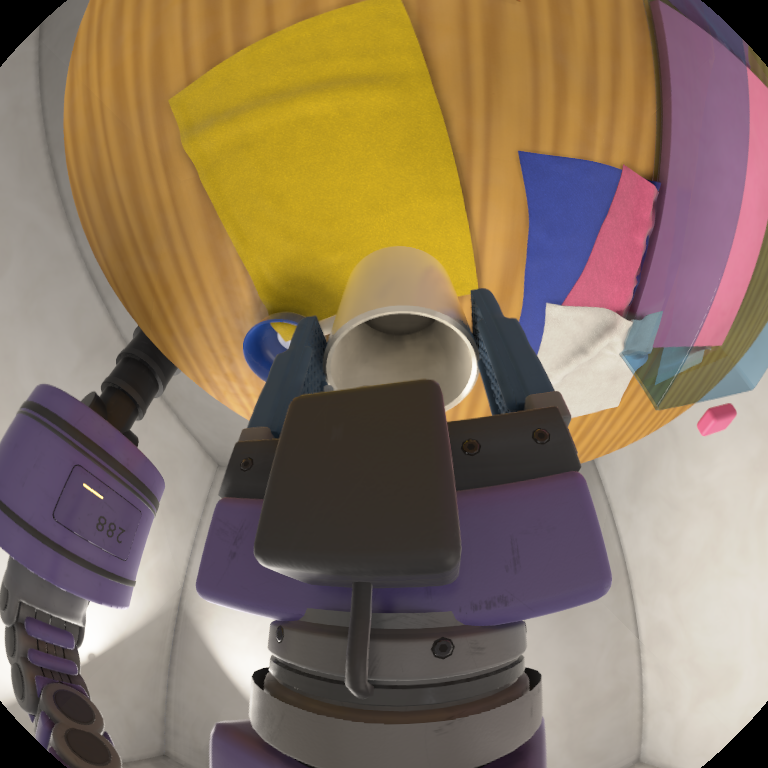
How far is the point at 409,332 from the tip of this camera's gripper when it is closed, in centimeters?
7.5

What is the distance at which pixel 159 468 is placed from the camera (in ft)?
4.982

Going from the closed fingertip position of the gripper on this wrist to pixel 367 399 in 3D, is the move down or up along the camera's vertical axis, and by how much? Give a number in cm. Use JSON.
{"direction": "down", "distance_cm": 3.5}

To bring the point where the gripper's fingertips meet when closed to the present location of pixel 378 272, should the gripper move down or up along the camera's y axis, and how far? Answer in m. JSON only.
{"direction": "up", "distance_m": 0.028}

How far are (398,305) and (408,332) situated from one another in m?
0.107

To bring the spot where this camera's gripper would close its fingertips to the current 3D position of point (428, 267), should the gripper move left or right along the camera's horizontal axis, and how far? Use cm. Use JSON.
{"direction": "right", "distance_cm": 1.9}

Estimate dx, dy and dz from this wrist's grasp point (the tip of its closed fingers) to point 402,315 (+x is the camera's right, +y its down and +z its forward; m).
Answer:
(0.007, -0.019, 0.063)

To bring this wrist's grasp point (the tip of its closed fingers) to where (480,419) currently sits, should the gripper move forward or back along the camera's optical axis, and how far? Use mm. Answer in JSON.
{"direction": "back", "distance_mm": 82}

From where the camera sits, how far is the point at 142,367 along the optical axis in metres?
0.485

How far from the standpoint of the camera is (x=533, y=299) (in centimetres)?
34.2

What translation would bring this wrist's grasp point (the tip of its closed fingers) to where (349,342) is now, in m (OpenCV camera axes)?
(-0.029, 0.005, 0.036)

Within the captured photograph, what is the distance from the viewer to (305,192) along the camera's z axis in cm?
26.0

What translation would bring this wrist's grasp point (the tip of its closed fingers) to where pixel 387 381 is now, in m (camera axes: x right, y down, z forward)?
(-0.004, 0.030, 0.041)

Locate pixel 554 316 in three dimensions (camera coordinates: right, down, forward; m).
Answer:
(0.232, -0.092, 0.356)

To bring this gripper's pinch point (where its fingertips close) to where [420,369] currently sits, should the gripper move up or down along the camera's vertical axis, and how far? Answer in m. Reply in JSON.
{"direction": "down", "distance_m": 0.022}

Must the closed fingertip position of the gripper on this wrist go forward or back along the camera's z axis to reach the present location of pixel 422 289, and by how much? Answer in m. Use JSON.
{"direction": "back", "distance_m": 0.019}

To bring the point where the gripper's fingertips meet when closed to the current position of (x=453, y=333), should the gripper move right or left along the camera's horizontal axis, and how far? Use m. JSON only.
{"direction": "right", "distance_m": 0.038}

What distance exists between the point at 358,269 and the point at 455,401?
99mm

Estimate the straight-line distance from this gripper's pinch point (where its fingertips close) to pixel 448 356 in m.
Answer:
0.049

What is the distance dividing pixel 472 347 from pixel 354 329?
9.5 cm
